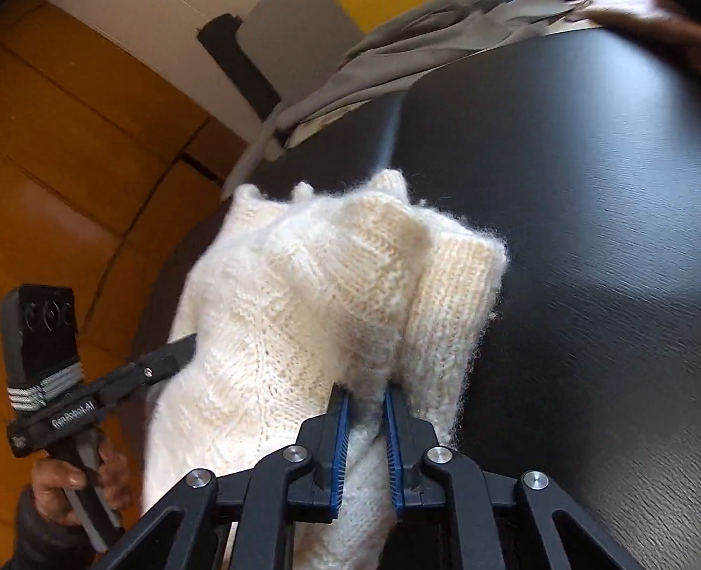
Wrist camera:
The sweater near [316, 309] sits fourteen centimetres from the camera.
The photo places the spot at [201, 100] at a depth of one hundred twenty-four centimetres.
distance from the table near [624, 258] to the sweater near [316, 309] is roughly seventeen centimetres
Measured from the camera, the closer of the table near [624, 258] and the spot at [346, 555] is the spot at [346, 555].
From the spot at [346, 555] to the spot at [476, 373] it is twelve centimetres.
